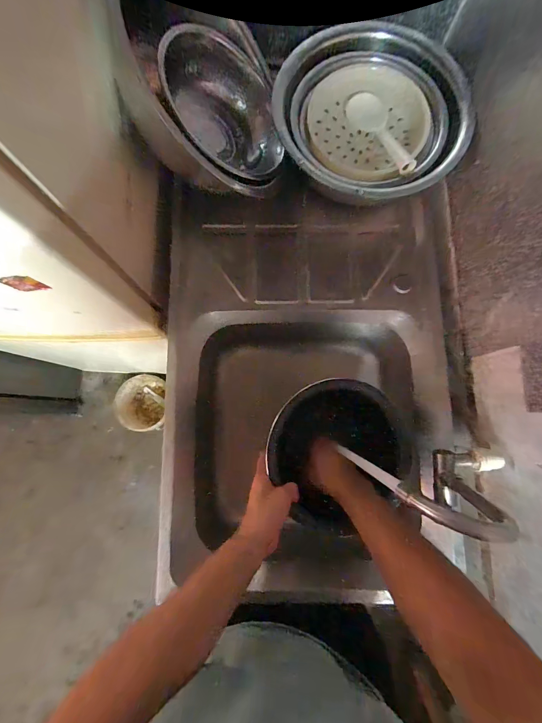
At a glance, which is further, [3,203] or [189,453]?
[189,453]

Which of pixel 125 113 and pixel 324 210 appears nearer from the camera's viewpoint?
pixel 125 113

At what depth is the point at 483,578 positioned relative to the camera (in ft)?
1.680

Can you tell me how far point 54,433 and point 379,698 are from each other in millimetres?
1415

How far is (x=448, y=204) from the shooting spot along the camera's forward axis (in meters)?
0.615

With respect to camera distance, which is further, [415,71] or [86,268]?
[415,71]

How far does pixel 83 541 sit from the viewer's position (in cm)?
126.7

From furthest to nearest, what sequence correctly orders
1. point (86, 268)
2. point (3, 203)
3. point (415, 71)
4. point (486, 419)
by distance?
point (415, 71) > point (486, 419) > point (86, 268) > point (3, 203)

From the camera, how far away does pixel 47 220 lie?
32.1cm

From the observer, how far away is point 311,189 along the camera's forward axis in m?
0.620

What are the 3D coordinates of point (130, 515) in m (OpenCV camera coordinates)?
(-0.564, 0.618, 1.259)

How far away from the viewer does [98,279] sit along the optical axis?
42.1 cm

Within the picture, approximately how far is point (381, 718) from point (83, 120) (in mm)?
798

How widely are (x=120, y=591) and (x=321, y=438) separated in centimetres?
119.2

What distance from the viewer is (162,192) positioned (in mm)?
542

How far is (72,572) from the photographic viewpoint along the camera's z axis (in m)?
1.235

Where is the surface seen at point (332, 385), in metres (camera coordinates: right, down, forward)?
(0.100, 0.039, 0.508)

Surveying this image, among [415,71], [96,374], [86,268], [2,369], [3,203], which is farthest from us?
[96,374]

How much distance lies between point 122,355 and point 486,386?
1053mm

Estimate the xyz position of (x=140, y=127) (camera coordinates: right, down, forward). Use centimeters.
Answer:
(-20.0, -35.8, 48.0)

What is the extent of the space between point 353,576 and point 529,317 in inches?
16.48

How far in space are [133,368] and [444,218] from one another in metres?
1.002

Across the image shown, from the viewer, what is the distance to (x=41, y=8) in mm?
345
